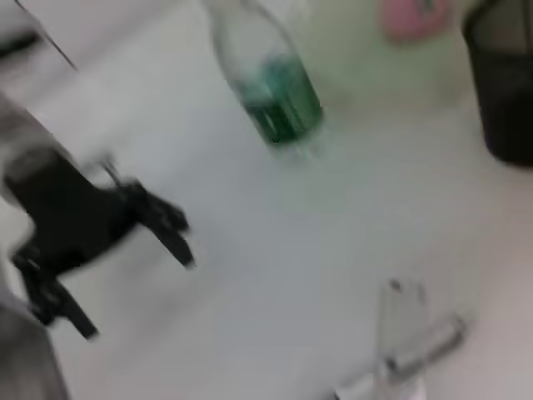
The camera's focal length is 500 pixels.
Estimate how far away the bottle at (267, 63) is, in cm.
38.7
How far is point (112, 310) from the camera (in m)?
0.435
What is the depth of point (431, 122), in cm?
42.0
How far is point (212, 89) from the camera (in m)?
0.619
